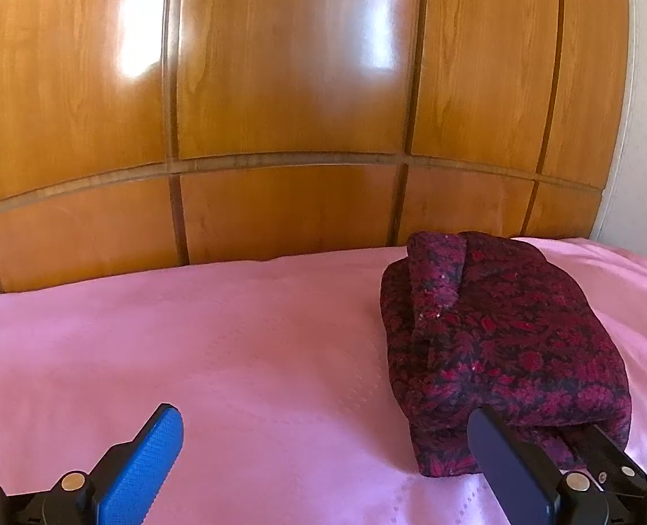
**Question:** Is the camera more than 30 cm away from the garment at (503, 341)?
**Answer:** no

**Question:** Is the camera more than 50 cm away from the point at (470, 513)?
**Answer:** no

**Question:** Is the camera more than 30 cm away from the point at (286, 293)?
**Answer:** yes

